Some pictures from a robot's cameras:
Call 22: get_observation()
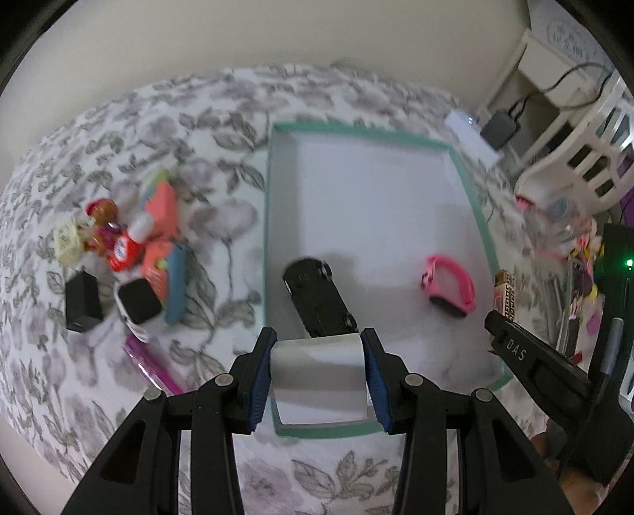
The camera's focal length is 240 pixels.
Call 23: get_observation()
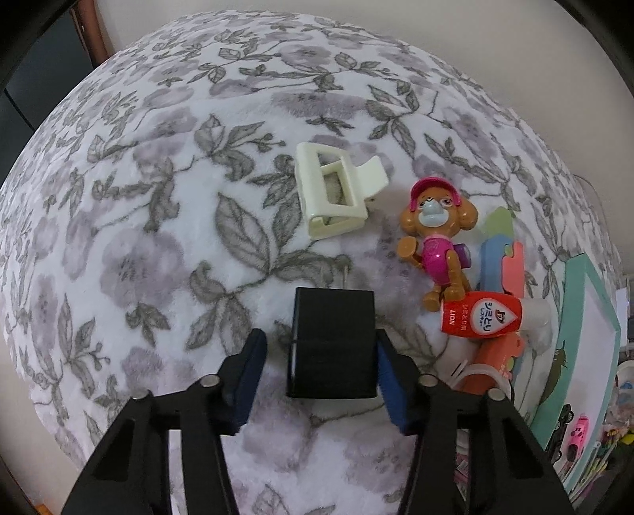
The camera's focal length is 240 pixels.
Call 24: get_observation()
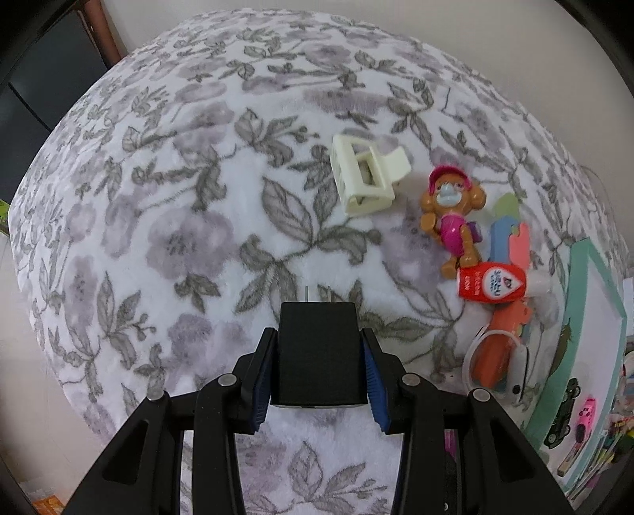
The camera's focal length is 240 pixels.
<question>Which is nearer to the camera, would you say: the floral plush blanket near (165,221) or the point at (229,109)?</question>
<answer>The floral plush blanket near (165,221).</answer>
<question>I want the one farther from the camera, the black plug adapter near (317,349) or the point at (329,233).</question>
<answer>The point at (329,233).</answer>
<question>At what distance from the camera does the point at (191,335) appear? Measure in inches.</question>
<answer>5.6 inches.</answer>
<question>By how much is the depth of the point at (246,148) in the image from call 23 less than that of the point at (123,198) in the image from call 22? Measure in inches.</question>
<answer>2.3 inches.</answer>
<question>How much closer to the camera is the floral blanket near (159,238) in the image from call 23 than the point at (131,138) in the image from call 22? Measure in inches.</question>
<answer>4.3 inches.</answer>
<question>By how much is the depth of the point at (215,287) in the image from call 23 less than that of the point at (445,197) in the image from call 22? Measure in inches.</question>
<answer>4.9 inches.</answer>
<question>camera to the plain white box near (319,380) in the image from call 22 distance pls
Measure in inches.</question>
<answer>3.9 inches.</answer>
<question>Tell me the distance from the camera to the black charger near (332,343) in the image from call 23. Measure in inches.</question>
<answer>4.1 inches.</answer>
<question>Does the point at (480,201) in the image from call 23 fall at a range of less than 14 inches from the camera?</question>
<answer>Yes.</answer>
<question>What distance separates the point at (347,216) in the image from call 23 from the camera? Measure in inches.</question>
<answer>4.7 inches.</answer>
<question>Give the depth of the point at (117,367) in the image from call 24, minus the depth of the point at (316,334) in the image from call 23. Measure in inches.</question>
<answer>1.0 inches.</answer>
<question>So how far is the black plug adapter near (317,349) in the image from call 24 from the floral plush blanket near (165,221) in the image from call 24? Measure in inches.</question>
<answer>5.8 inches.</answer>
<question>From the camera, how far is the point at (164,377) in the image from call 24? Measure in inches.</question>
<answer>5.3 inches.</answer>
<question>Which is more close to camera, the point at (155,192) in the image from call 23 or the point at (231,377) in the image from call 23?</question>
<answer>The point at (231,377) in the image from call 23.</answer>
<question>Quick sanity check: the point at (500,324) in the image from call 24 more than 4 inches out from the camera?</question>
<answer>Yes.</answer>
